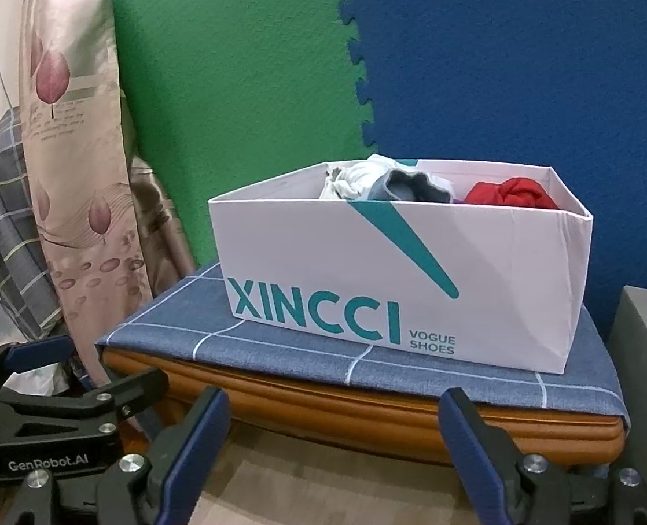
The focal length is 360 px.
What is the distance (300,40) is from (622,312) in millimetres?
654

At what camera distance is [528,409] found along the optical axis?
0.175 metres

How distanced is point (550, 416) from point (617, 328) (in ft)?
1.021

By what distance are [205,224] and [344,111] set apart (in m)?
0.425

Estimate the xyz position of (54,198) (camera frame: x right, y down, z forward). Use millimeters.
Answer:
(-587, -156, 610)

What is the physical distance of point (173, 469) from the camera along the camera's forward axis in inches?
2.88

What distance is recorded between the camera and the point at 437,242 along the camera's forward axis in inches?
8.03

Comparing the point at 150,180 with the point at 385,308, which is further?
the point at 150,180

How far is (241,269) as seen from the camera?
0.991 feet

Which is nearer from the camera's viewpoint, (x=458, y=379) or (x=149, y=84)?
(x=458, y=379)

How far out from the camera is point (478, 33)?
0.413m

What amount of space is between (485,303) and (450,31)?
0.447 m

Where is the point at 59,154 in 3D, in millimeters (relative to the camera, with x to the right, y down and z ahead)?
(-574, -251, 596)

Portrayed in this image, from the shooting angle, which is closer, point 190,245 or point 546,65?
point 546,65

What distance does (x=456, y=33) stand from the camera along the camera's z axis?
1.403ft

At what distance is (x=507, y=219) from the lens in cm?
18.0

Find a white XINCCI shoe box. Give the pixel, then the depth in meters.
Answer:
(397, 265), 0.224 meters

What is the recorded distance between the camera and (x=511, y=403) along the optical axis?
0.177 meters
